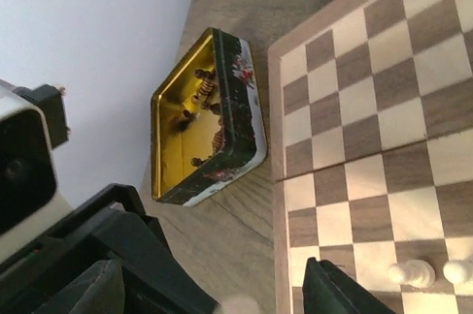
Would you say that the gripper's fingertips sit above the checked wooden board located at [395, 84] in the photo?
No
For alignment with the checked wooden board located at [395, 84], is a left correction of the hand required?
No
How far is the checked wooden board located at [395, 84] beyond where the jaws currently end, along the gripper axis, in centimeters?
17.9 centimeters
